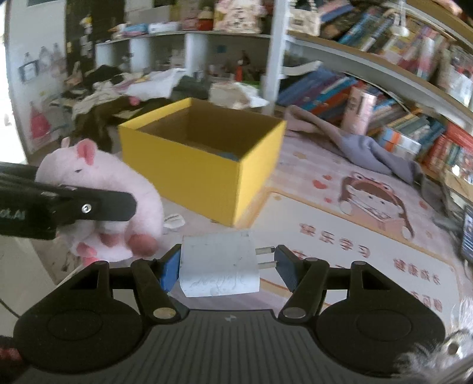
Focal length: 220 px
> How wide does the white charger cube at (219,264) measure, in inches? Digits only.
1.7
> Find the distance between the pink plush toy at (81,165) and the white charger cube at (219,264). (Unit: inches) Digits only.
4.1
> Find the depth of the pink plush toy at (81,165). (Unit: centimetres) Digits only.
11.4
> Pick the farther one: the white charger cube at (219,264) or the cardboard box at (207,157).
cardboard box
